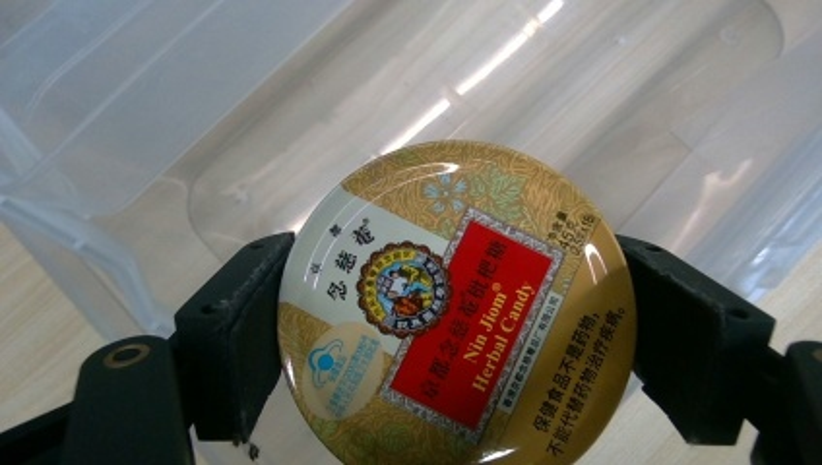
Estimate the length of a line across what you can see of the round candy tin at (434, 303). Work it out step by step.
True size ≈ 6.7 cm
Endpoints: (282, 303), (632, 303)
Apparent size = 632 − 282 = 350 px
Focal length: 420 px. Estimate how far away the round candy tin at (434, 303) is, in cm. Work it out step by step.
Distance = focal length × true size / apparent size = 420 × 6.7 / 350 = 8.0 cm
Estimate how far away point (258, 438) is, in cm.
20.4
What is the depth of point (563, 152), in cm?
21.9
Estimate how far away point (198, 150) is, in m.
0.223
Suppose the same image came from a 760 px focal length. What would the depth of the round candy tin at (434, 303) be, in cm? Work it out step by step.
Distance = focal length × true size / apparent size = 760 × 6.7 / 350 = 14.5 cm
